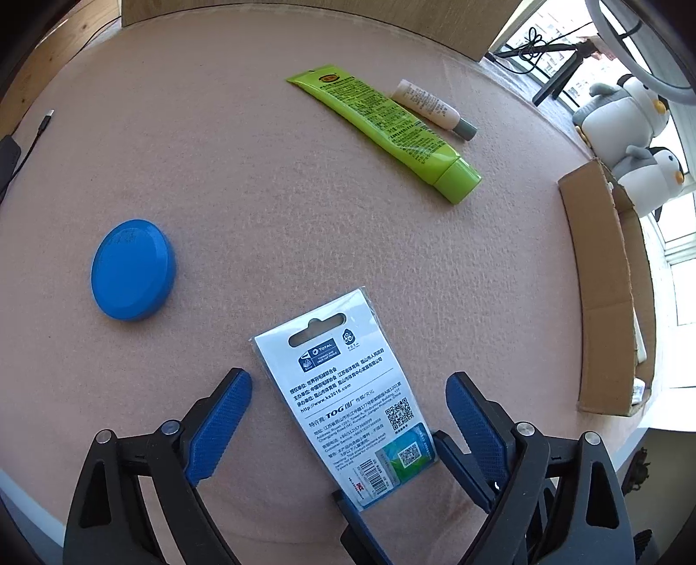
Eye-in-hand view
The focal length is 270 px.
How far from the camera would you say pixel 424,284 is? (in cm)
About 13.1cm.
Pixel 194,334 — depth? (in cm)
About 9.8cm.
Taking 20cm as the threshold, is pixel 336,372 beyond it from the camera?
No.
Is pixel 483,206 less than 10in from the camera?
Yes.
